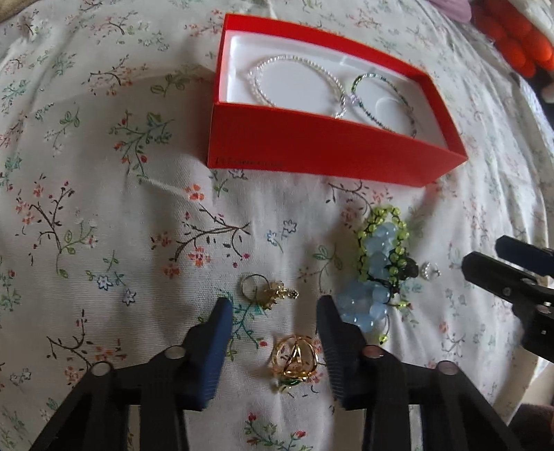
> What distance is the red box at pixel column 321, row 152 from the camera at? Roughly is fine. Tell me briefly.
It's 6 inches away.
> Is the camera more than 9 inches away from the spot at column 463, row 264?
No
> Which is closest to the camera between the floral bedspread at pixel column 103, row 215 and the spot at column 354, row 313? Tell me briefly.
The floral bedspread at pixel column 103, row 215 is nearer.
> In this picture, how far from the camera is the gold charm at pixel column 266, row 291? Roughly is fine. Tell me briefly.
Around 6 inches.
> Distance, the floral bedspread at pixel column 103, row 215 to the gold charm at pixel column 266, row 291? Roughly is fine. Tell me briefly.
Just about 4 inches.
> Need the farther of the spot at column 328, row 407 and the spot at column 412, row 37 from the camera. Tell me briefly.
The spot at column 412, row 37 lies farther out.
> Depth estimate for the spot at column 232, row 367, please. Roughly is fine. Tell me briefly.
I'd estimate 5 inches.
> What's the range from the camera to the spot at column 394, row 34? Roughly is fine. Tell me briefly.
10 inches or so.
